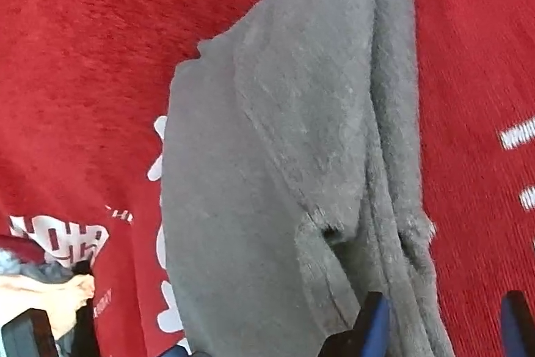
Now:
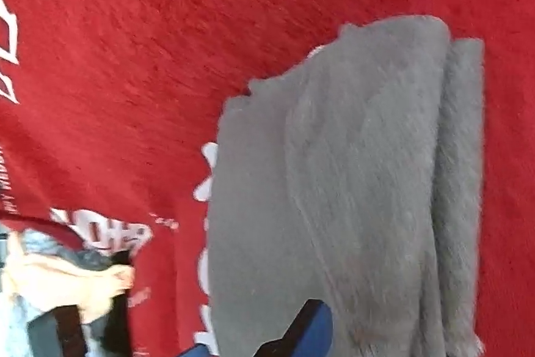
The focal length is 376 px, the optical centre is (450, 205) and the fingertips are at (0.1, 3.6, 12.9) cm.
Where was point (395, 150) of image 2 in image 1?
[335, 39]
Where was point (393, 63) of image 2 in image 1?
out of view
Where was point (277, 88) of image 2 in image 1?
[224, 40]
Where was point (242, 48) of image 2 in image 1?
[192, 8]
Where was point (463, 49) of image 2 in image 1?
out of view
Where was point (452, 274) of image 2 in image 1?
[396, 151]
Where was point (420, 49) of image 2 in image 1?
out of view
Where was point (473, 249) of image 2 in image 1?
[413, 129]
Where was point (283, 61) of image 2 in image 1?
[229, 19]
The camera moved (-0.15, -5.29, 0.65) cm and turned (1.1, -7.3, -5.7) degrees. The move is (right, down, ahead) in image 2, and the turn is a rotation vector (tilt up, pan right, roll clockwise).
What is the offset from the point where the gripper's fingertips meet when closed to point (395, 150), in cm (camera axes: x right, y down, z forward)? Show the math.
Match in image 1: (335, 39)
Lens distortion: too large to triangulate
Depth by eye ≈ 16.3 cm
Right of the camera = (x - centre x) × depth / focal length = (395 - 450) × 16.3 / 376 = -2.4 cm
Down from the camera = (y - centre y) × depth / focal length = (150 - 205) × 16.3 / 376 = -2.4 cm
Offset = (right, down, depth) - fingertips = (-2.4, -2.4, 16.3) - (0.1, 3.6, 12.9) = (-2.5, -6.0, 3.4) cm
Between the fingers? no
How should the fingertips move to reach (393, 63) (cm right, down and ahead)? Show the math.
Match in image 1: out of view, so can't triangulate
Depth by eye ≈ 17.4 cm
Right of the camera ≈ -2.8 cm
Down from the camera ≈ -7.0 cm
Offset = (right, down, depth) - fingertips = (-2.8, -7.0, 17.4) - (0.1, 3.6, 12.9) = (-2.9, -10.6, 4.5) cm
Between the fingers? no
